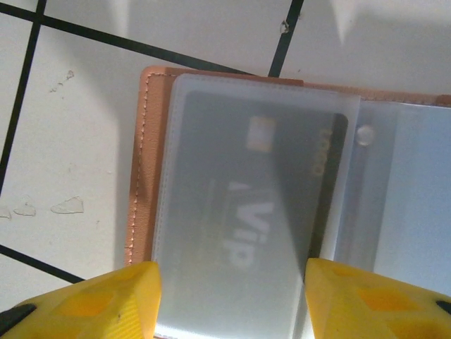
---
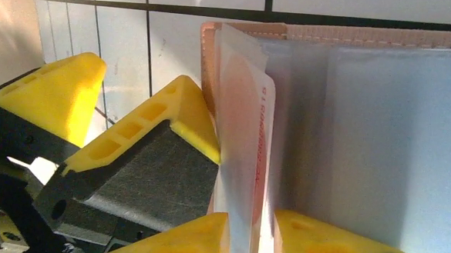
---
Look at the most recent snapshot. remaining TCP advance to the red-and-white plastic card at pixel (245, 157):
2 cm
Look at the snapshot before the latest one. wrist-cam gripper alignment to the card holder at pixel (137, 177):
Left by 4 cm; up by 2 cm
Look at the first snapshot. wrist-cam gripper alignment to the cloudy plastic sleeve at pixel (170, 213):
Left by 2 cm; up by 1 cm
